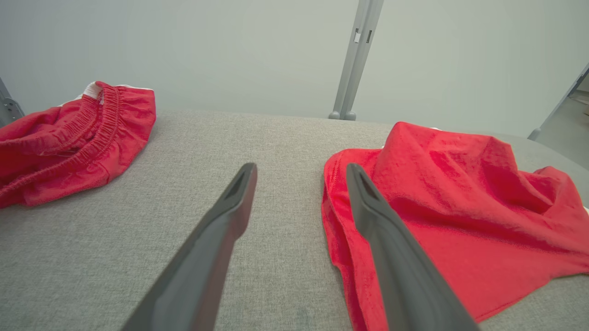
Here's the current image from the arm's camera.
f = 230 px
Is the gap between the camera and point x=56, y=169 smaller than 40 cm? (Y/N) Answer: Y
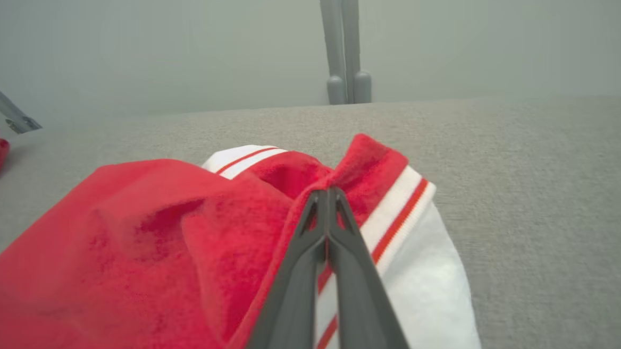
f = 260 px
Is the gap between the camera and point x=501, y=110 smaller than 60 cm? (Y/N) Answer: Y
